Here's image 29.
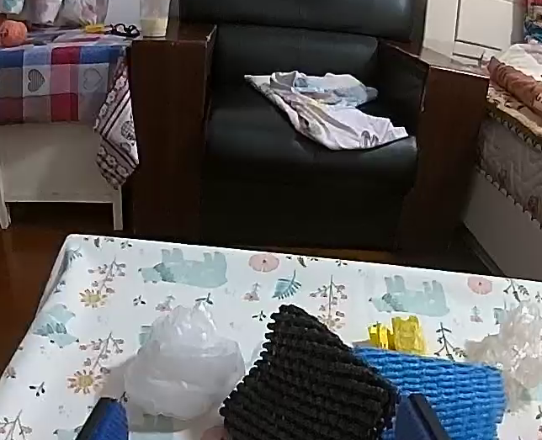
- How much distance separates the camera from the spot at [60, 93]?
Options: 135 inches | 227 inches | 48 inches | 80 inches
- 48 inches
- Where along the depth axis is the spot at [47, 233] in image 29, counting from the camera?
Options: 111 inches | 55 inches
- 55 inches
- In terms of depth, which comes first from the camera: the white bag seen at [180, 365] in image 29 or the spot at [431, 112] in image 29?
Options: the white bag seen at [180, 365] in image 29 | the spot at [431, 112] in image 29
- the white bag seen at [180, 365] in image 29
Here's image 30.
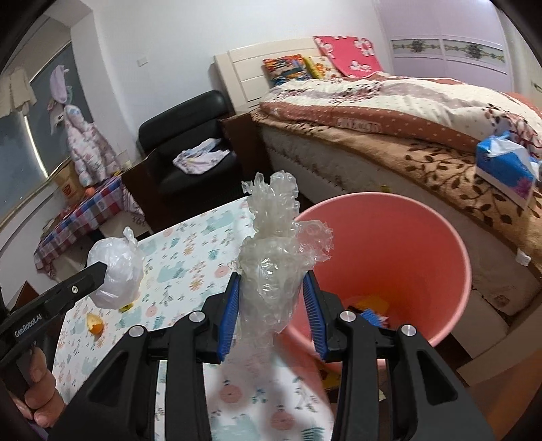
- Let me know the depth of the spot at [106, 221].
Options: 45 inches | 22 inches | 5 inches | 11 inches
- 45 inches
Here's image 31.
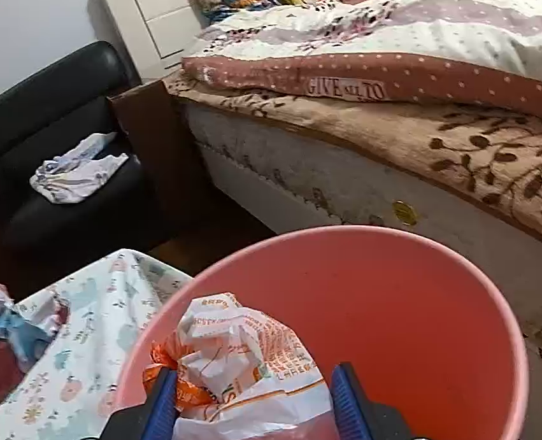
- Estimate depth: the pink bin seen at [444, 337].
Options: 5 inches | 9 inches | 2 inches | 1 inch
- 9 inches
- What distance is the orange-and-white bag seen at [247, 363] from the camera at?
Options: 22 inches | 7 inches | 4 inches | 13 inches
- 4 inches
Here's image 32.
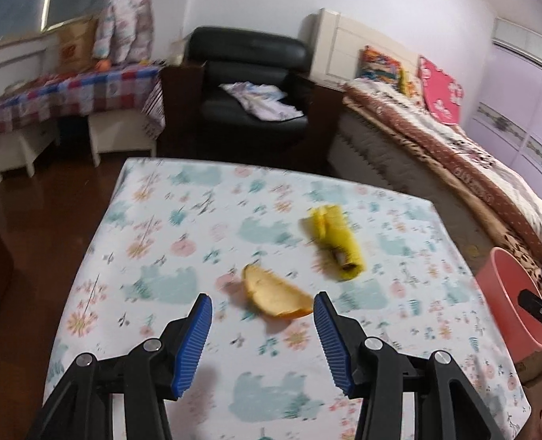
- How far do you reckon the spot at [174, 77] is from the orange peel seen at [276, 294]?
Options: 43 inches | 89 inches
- 43 inches
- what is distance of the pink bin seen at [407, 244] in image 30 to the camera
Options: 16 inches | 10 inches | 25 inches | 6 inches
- 10 inches
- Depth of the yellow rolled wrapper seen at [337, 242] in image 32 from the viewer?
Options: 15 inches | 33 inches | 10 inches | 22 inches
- 10 inches
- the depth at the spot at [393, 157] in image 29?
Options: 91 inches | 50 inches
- 50 inches
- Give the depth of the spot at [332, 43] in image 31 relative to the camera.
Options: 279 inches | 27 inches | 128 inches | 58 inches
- 27 inches
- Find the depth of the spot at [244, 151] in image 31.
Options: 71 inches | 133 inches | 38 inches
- 38 inches
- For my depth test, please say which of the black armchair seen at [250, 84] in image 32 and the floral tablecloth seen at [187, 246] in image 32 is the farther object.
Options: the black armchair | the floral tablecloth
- the black armchair
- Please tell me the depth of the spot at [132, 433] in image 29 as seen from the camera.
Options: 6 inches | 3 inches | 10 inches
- 10 inches
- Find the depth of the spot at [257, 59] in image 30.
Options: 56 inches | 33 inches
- 56 inches
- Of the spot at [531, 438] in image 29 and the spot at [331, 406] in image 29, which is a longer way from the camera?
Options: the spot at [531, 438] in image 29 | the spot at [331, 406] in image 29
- the spot at [531, 438] in image 29
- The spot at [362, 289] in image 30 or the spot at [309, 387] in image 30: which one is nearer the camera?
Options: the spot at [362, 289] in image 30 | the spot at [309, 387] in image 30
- the spot at [309, 387] in image 30
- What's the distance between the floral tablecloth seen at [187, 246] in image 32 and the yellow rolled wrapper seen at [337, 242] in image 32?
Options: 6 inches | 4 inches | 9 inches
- 6 inches
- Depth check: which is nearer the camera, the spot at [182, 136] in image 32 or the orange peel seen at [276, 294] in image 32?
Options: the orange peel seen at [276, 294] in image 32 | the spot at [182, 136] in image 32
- the orange peel seen at [276, 294] in image 32
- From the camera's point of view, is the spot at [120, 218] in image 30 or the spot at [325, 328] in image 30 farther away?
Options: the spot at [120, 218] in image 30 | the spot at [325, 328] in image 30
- the spot at [120, 218] in image 30
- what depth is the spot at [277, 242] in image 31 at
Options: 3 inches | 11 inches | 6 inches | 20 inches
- 11 inches
